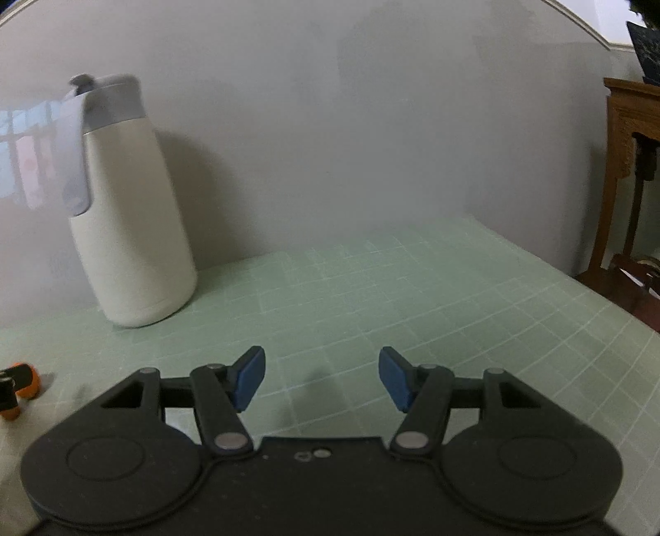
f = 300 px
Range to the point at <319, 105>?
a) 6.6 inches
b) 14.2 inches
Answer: b) 14.2 inches
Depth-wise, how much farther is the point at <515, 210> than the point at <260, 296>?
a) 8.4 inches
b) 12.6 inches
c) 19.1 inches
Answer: a) 8.4 inches
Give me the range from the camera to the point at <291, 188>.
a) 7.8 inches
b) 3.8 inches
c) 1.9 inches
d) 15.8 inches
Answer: d) 15.8 inches
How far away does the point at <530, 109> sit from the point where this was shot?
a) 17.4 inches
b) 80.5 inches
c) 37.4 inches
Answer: a) 17.4 inches
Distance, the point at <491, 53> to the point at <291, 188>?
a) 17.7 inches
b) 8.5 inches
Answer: a) 17.7 inches
